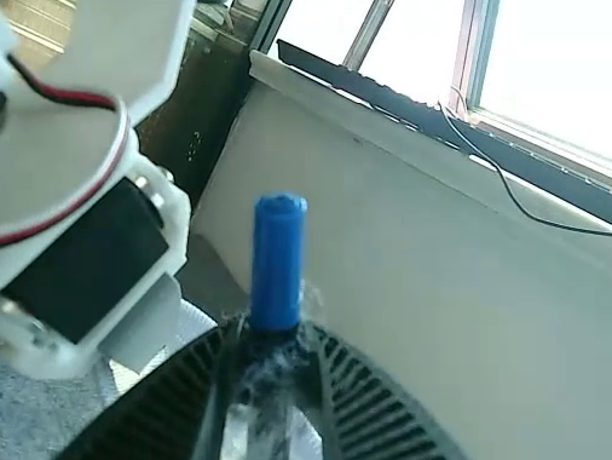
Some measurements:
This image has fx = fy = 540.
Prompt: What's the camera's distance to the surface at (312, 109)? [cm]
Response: 65.3

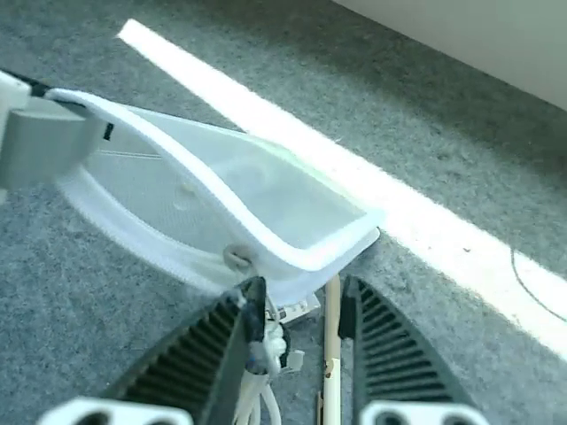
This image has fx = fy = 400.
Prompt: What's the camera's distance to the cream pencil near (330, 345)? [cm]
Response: 25.9

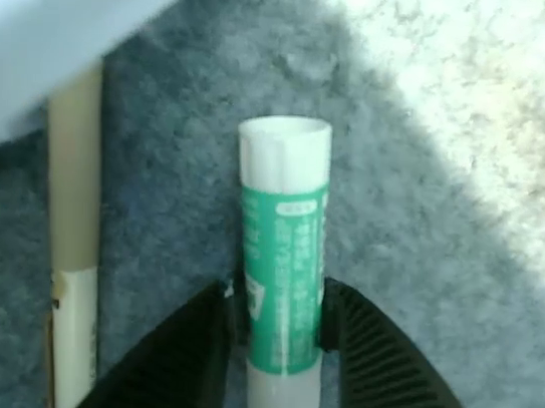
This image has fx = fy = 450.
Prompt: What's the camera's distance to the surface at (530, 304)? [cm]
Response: 11.9

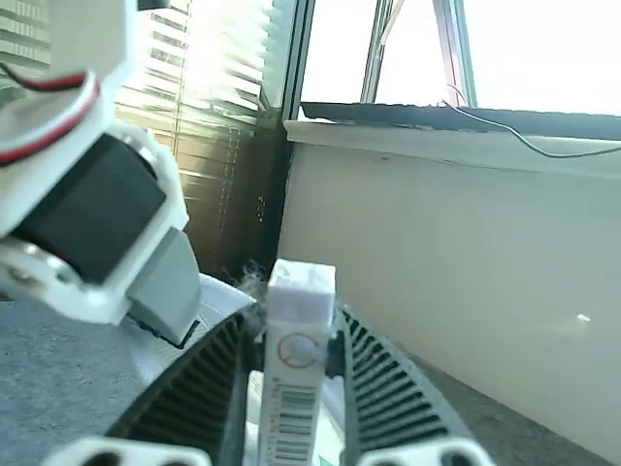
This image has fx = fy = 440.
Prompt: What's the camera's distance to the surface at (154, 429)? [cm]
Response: 7.9

